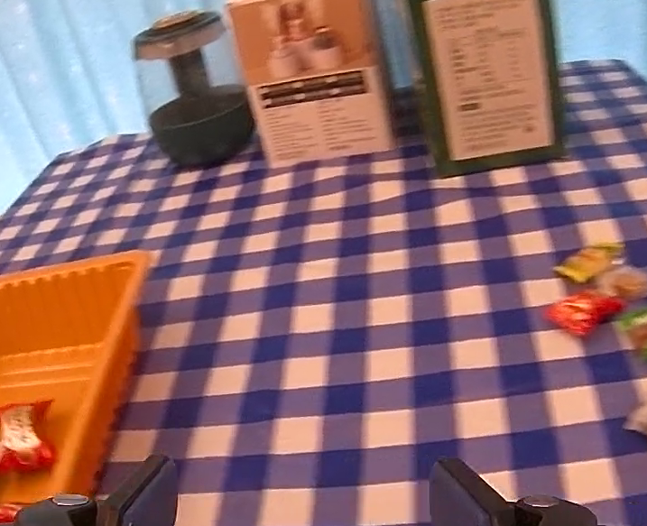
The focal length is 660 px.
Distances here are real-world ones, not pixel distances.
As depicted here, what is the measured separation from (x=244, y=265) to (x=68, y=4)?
0.744 metres

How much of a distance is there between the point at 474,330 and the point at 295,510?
6.83 inches

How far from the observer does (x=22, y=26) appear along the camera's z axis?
42.10 inches

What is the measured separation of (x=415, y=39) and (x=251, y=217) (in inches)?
8.86

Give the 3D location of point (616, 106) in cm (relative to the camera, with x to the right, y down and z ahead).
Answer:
(31.6, -17.2, 66.8)

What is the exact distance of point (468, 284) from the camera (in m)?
0.485

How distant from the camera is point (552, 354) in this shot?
16.25 inches

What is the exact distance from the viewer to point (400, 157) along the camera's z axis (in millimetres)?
671

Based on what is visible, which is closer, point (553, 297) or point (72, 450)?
point (72, 450)

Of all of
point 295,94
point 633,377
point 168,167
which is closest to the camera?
point 633,377

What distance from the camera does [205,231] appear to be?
2.085 feet

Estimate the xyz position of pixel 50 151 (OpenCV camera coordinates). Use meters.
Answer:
(-0.529, -0.224, 1.229)

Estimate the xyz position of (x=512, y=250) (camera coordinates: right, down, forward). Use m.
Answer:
(0.145, -0.011, 0.507)

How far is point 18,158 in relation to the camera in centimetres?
131.9

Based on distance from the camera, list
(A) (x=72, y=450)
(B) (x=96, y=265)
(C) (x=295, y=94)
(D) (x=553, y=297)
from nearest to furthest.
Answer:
(A) (x=72, y=450) → (D) (x=553, y=297) → (B) (x=96, y=265) → (C) (x=295, y=94)

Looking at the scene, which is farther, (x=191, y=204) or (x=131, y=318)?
(x=191, y=204)

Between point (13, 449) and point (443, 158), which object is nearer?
point (13, 449)

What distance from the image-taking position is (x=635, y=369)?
38.3 centimetres

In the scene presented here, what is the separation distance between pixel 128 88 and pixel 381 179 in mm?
668

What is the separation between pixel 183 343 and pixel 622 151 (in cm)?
43.2

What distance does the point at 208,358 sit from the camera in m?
0.484

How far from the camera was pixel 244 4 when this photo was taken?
62.5cm

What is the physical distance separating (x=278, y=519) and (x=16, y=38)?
1.057m
